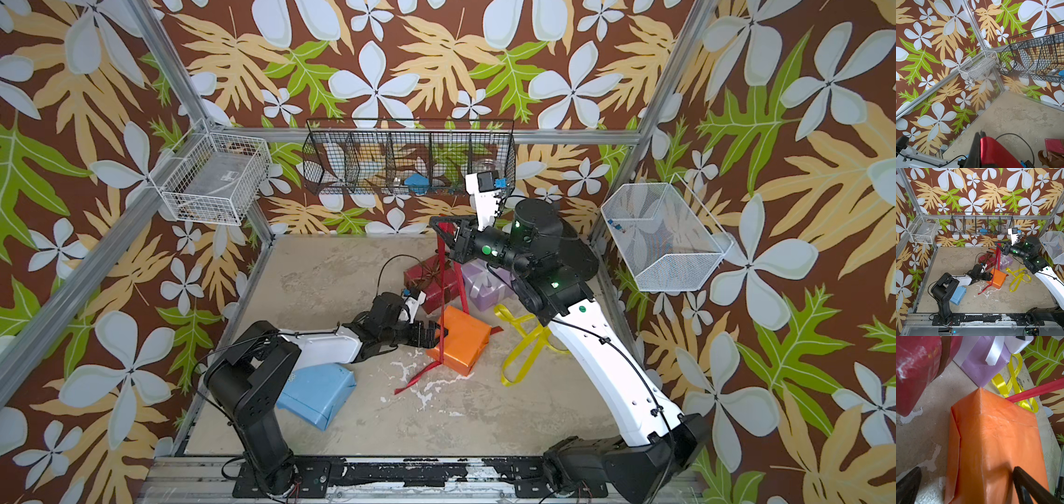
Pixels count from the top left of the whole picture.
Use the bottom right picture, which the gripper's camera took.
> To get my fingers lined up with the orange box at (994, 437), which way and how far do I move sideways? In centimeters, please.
2.7 cm right
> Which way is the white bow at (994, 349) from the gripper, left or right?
right
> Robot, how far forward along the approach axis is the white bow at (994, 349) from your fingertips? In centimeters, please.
11.1 cm
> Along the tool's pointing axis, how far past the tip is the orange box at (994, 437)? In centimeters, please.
1.8 cm
